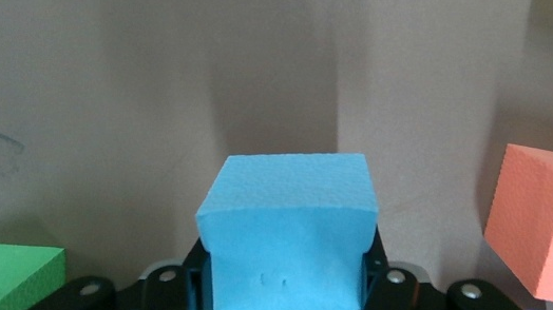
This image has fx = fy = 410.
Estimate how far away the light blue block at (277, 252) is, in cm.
13.1
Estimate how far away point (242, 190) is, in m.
0.14
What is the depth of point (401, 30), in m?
0.23
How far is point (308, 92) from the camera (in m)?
0.23
